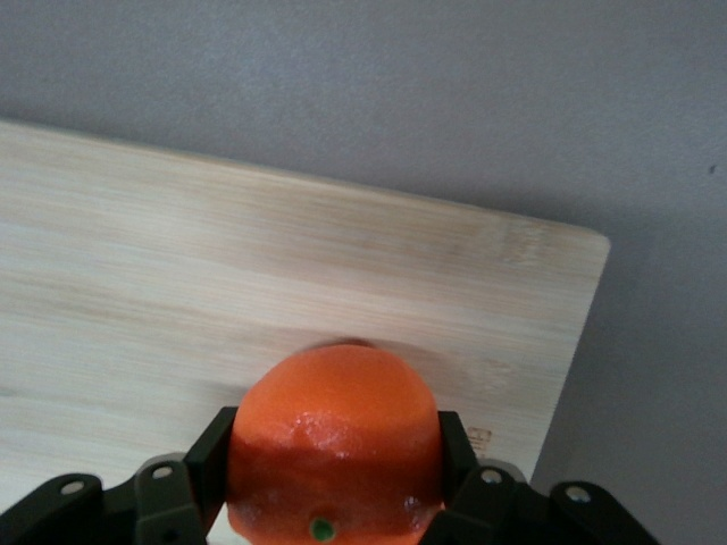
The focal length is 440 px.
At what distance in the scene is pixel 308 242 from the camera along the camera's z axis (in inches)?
6.26

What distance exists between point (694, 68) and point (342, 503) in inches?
7.31

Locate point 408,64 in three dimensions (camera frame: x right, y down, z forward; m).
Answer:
(0.015, -0.075, 0.155)

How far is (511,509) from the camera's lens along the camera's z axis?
0.101 metres

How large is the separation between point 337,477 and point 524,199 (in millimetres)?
117

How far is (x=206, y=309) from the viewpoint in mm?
167

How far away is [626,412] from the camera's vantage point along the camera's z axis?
0.189 metres

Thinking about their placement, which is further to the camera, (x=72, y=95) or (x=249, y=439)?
(x=72, y=95)

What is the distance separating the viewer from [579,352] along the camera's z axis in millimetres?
182

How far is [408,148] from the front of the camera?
16.2cm

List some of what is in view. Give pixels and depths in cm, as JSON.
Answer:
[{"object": "orange", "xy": [336, 437], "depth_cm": 12.6}]

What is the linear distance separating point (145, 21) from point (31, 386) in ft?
0.493

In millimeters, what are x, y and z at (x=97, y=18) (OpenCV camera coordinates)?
(-95, -91, 154)

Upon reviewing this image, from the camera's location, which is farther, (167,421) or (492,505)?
(167,421)

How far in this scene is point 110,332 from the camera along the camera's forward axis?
0.562ft

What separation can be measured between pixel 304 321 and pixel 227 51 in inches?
3.99

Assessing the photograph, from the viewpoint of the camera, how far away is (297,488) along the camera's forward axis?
12.5cm

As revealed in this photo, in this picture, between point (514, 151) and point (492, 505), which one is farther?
point (514, 151)
